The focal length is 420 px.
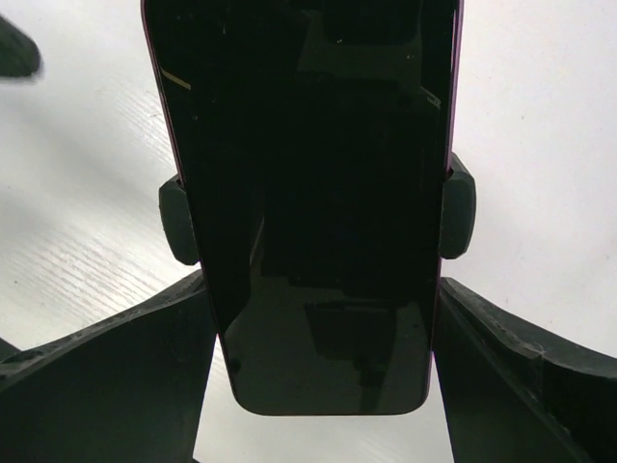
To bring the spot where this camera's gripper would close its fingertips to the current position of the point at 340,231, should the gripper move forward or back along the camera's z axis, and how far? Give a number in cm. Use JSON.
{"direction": "back", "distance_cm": 3.9}

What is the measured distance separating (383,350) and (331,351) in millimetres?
17

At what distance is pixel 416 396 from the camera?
0.144m

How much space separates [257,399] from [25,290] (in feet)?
0.818

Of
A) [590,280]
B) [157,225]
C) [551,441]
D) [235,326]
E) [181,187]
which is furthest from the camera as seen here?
[590,280]

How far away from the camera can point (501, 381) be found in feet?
0.273

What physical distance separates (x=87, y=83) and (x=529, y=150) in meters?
0.366

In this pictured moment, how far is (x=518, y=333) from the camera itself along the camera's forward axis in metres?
0.087

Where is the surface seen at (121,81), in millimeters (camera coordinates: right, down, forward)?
(-143, -116, 326)

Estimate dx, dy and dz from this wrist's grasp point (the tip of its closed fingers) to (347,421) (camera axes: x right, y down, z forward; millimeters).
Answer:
(25, 131, 176)

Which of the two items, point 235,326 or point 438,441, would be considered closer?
point 235,326

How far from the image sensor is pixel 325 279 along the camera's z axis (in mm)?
120

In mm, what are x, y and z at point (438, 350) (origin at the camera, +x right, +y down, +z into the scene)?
(41, 37, 129)

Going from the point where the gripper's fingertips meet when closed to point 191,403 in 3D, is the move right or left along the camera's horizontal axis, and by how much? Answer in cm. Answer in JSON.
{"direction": "left", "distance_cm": 3.8}

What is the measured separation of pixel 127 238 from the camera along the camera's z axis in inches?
12.58

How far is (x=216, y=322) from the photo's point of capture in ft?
0.434

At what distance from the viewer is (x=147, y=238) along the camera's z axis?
321 mm

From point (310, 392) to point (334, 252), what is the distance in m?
0.059

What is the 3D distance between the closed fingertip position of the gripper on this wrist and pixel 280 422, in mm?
216

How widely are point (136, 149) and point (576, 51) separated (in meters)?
0.391

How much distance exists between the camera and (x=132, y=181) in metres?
0.322

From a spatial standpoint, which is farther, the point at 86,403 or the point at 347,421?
the point at 347,421

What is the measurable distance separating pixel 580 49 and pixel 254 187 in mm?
398

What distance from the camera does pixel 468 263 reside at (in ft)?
1.119

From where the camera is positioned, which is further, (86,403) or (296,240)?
(296,240)

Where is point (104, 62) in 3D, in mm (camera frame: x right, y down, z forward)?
(-157, -130, 326)

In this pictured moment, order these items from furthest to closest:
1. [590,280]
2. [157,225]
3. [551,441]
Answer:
[590,280], [157,225], [551,441]
